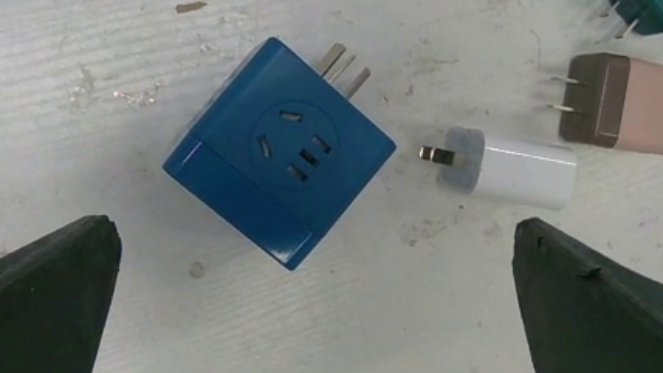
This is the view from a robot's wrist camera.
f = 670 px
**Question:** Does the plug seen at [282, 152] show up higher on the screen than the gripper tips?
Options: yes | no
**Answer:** yes

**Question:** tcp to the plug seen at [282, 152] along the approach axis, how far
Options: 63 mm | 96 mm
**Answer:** 63 mm

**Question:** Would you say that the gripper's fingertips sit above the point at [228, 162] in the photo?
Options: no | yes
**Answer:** no

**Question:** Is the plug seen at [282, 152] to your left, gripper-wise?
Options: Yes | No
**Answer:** Yes

